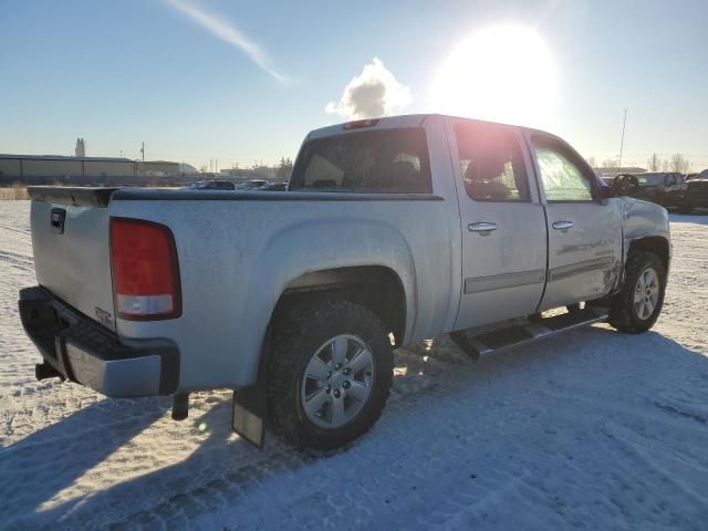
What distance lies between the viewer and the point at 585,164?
4496 millimetres

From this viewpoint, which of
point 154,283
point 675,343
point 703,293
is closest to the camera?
point 154,283

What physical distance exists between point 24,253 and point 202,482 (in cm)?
833

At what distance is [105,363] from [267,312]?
0.72 m

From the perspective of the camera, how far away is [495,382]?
390 cm

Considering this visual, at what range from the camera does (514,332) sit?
3965 millimetres

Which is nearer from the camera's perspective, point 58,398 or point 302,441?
point 302,441

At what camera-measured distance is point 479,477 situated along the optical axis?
258 centimetres

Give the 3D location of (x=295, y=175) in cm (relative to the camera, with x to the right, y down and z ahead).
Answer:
(-51, -80, 445)

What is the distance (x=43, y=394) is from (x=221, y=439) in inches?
58.2

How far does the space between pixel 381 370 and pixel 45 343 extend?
5.99ft

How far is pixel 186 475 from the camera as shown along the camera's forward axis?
8.59 feet

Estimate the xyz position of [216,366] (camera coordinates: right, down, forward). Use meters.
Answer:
(-0.64, 0.47, 2.34)

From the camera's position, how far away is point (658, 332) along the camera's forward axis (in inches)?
206

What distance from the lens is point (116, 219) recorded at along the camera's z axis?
2.11 metres

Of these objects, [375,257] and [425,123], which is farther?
[425,123]

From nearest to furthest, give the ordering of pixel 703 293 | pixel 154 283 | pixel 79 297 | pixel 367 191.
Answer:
pixel 154 283 < pixel 79 297 < pixel 367 191 < pixel 703 293

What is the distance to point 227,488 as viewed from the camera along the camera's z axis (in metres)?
2.49

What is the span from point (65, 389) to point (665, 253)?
18.9 ft

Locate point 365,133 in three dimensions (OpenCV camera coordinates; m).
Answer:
(0.09, -1.02, 3.90)

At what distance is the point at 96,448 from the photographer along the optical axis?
286 centimetres

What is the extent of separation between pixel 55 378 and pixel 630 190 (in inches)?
202

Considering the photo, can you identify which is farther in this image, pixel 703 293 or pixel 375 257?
pixel 703 293
